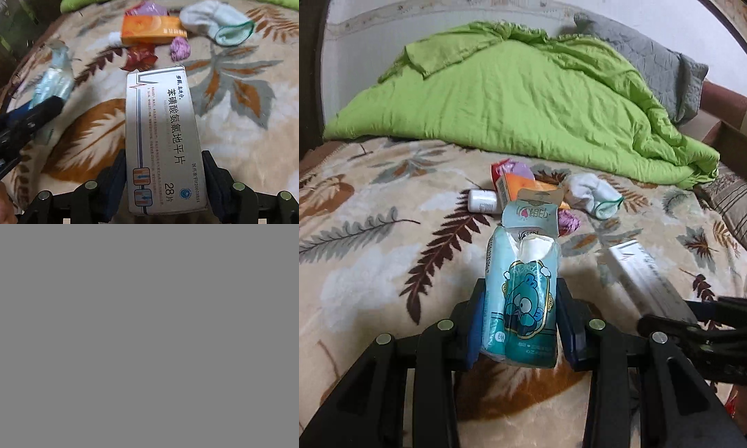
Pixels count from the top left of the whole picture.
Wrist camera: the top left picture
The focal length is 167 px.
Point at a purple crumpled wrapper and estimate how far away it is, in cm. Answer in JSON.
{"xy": [180, 49], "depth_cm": 21.7}
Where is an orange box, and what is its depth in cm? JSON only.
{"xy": [153, 29], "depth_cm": 22.7}
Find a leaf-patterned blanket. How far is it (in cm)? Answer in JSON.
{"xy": [289, 126], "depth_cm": 13.6}
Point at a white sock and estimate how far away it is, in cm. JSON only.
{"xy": [215, 20], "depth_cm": 19.8}
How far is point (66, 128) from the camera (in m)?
0.208
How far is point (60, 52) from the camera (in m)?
0.130
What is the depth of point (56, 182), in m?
0.166
